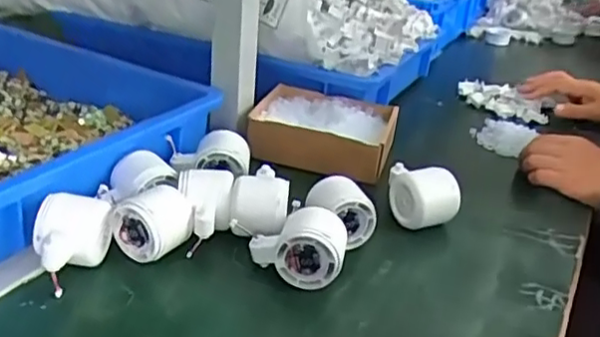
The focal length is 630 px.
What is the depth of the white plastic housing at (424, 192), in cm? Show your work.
Endpoints: (388, 196), (460, 196)
Real span ≈ 7.4 cm
Apparent span = 460 − 388 = 72 px
Distance = focal length × real span / apparent span = 630 × 7.4 / 72 = 64.8 cm
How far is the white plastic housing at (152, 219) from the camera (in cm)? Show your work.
Endpoints: (112, 223), (193, 223)
Real span ≈ 7.3 cm
Apparent span = 193 − 112 = 81 px
Distance = focal length × real span / apparent span = 630 × 7.3 / 81 = 56.8 cm
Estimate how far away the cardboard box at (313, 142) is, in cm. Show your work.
Endpoints: (247, 117), (391, 146)
Real span ≈ 18.2 cm
Apparent span = √((391 − 247)² + (146 − 117)²) = 147 px
Distance = focal length × real span / apparent span = 630 × 18.2 / 147 = 78.0 cm
